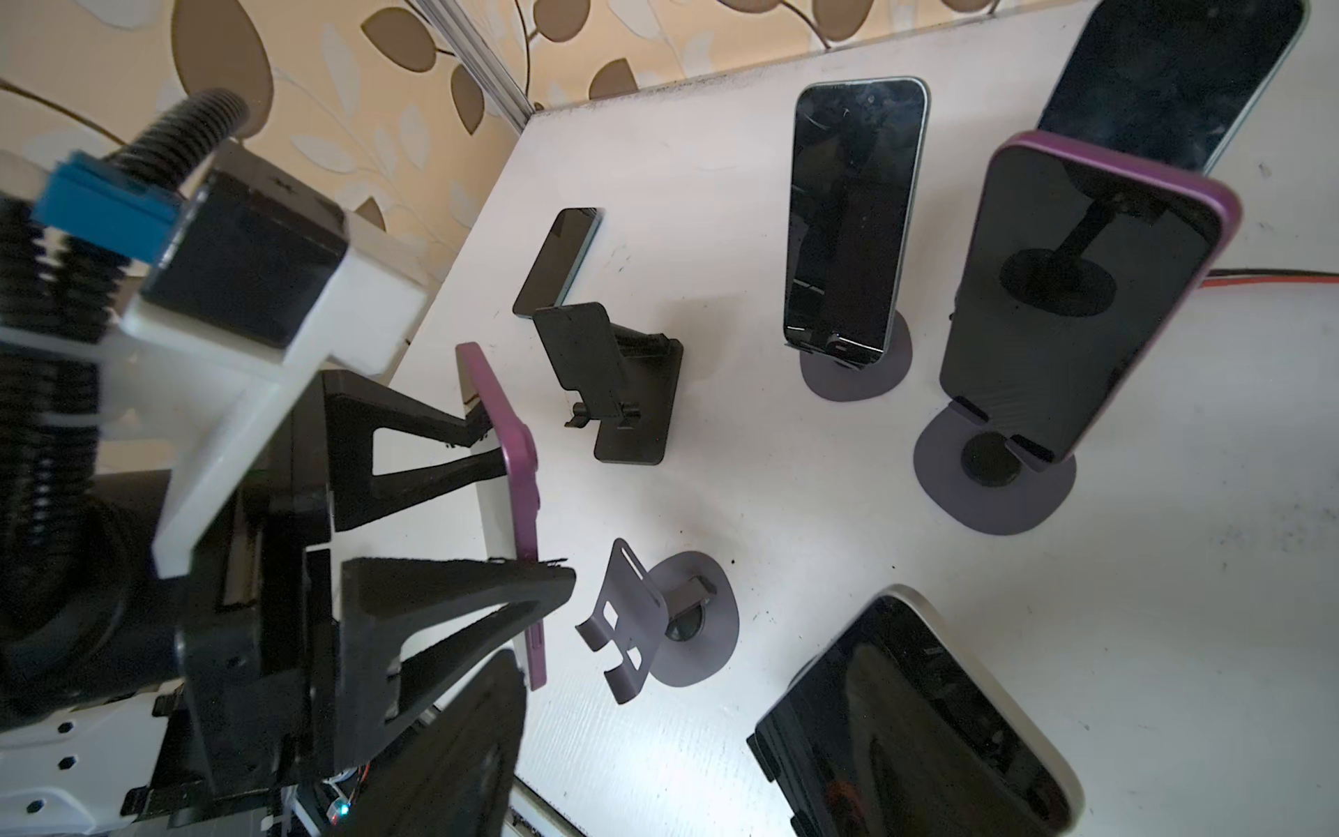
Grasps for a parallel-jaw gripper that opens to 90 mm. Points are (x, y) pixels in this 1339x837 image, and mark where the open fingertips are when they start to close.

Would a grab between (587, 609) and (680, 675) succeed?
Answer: Yes

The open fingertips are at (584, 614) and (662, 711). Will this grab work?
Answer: Yes

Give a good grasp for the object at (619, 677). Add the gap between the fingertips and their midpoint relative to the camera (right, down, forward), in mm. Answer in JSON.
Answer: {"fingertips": [[575, 635], [695, 603]], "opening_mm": 90, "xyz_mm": [-30, 128, 304]}

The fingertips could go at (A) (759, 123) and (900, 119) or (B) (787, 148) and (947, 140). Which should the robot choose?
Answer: B

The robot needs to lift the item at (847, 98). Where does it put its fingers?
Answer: [[782, 159], [945, 149]]

